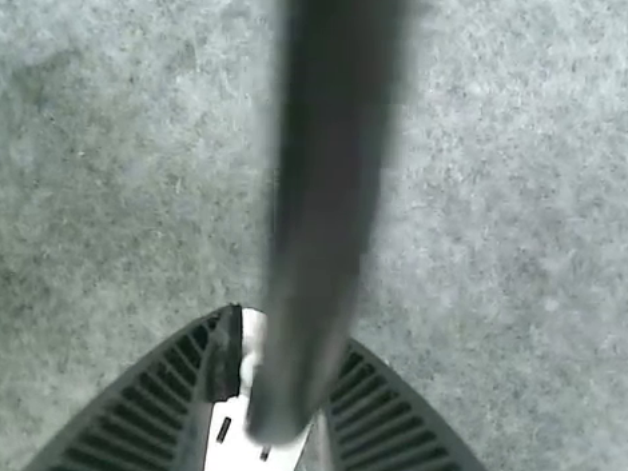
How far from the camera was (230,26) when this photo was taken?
188 millimetres

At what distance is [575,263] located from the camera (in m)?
0.20

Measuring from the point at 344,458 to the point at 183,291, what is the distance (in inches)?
3.84

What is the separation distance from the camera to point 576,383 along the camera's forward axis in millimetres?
199

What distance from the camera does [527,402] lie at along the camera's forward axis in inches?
7.66

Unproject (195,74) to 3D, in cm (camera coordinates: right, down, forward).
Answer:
(-3.6, -5.0, 18.5)

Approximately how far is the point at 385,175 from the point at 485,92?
0.04 meters

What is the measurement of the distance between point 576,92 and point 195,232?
0.447ft

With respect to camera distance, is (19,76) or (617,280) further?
(617,280)

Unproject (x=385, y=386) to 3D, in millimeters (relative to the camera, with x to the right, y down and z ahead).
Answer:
(12, 26, 104)

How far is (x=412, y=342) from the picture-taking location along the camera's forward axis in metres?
0.19

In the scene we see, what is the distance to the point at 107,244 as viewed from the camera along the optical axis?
0.571 ft

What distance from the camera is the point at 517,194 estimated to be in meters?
0.20

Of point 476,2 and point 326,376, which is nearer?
point 326,376

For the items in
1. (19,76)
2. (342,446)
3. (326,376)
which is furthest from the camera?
(19,76)

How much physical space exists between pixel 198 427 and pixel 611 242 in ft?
0.53

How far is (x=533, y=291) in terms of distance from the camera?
199 millimetres

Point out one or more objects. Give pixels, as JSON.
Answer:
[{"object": "small white plastic plug", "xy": [246, 451]}]
